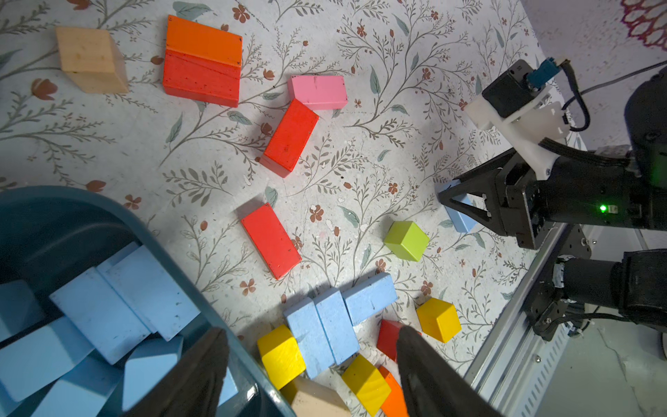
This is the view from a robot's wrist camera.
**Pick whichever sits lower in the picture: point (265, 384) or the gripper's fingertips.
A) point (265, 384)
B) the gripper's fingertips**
A) point (265, 384)

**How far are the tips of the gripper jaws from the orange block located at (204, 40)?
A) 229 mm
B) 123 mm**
A) 229 mm

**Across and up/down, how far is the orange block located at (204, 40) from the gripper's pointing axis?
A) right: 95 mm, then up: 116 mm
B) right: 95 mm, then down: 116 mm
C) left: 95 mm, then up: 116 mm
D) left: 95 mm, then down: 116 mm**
C) left: 95 mm, then up: 116 mm

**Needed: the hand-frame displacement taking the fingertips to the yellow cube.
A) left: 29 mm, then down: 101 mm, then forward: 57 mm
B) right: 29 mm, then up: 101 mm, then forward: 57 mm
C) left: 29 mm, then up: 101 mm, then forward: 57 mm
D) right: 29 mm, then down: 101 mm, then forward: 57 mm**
A) left: 29 mm, then down: 101 mm, then forward: 57 mm

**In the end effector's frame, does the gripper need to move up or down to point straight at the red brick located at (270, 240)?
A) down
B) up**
A) down

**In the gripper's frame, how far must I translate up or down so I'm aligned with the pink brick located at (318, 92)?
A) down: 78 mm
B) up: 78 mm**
B) up: 78 mm

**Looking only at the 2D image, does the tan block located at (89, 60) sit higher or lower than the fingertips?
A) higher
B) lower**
A) higher

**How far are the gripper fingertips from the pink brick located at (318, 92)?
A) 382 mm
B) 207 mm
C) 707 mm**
B) 207 mm

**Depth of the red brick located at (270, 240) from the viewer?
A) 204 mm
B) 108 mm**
A) 204 mm

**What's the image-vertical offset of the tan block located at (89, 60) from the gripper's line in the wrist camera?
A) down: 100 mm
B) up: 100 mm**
B) up: 100 mm

